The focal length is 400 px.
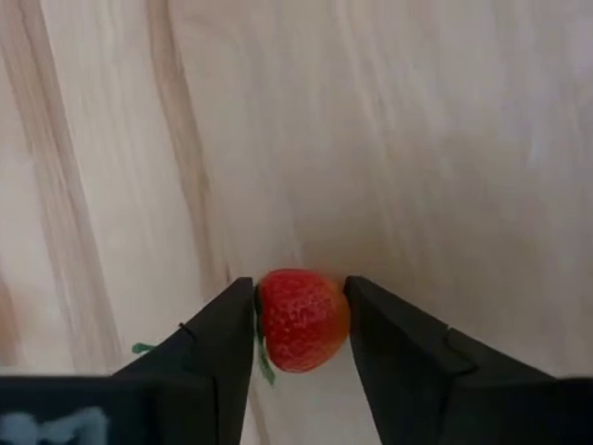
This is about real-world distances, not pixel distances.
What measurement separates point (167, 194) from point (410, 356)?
3.28 inches

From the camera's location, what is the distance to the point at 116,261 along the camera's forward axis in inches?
4.96

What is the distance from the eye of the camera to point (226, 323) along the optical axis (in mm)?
75

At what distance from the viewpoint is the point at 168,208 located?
0.394 ft

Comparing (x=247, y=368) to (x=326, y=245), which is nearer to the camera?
(x=247, y=368)

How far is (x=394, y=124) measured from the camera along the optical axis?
105 mm

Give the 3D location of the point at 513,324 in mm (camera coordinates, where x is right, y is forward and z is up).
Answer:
(54, 104, -25)

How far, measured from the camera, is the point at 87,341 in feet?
0.432

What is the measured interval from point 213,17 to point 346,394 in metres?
0.113

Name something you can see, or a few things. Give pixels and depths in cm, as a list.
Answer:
- small red strawberry [300, 320]: 9.4 cm

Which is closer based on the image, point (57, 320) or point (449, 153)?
point (449, 153)

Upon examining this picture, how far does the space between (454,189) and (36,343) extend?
14.7cm

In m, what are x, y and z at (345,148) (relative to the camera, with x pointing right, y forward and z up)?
(0.013, 0.108, 0.020)

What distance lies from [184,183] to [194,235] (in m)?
0.016

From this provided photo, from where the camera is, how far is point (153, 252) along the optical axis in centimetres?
12.3

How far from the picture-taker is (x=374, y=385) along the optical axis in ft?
0.286

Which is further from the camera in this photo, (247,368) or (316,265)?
(316,265)

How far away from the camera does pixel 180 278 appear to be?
0.122m
